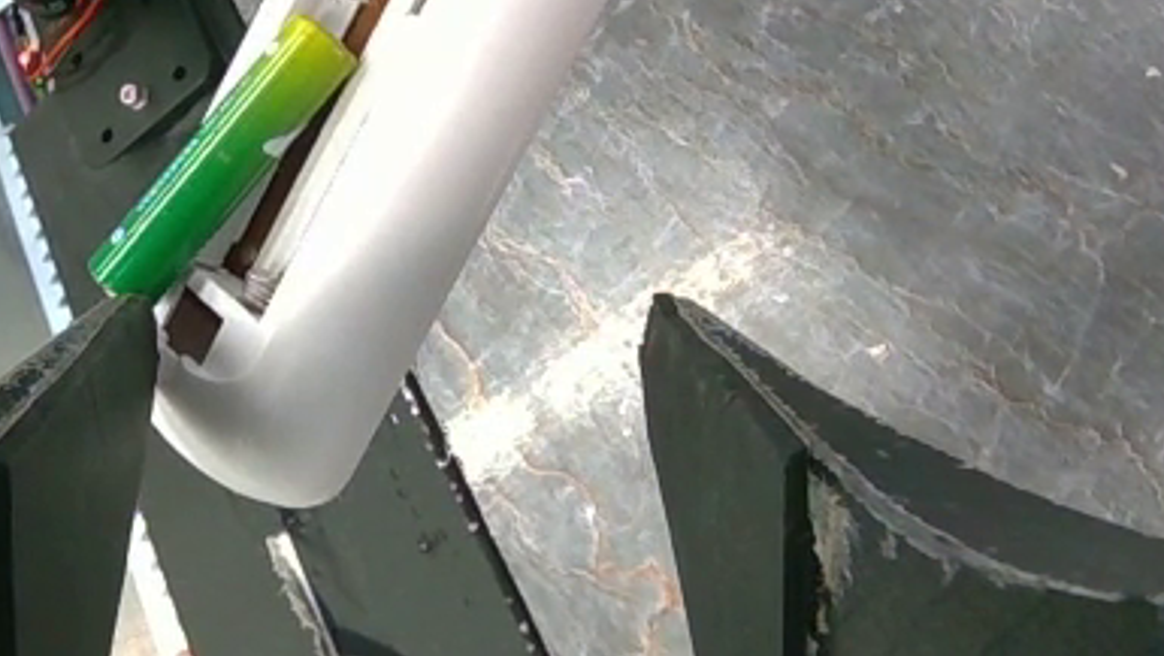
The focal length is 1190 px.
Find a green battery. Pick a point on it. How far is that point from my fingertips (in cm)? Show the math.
Where the fingertips would meet: at (393, 319), depth ≈ 14.9 cm
Green battery: at (300, 74), depth ≈ 14.7 cm
Ahead = object depth - fingertip depth = 14.7 - 14.9 = -0.2 cm
Right of the fingertips ≈ -1.1 cm
Down from the fingertips ≈ -3.1 cm
Straight-line distance = √(ahead² + right² + down²) = √((-0.2)² + (-1.1)² + (-3.1)²) = 3.3 cm
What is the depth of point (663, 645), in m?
0.322
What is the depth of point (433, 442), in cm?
37.0
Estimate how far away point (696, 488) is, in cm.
12.2
